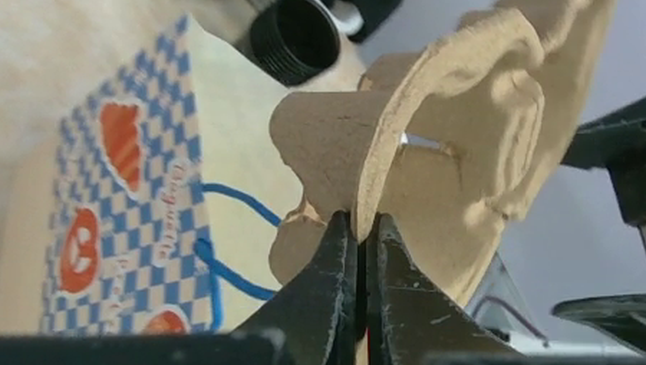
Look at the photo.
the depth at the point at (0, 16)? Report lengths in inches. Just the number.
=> 21.9
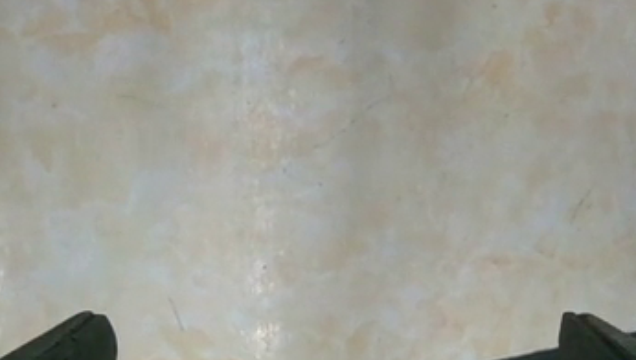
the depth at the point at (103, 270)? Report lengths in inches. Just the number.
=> 14.3
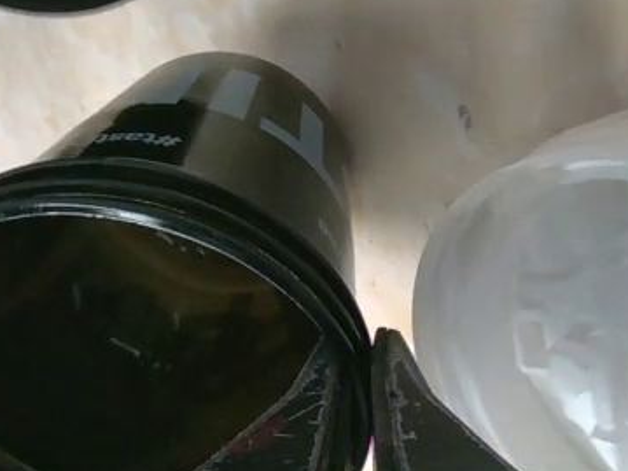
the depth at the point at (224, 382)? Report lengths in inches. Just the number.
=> 6.9
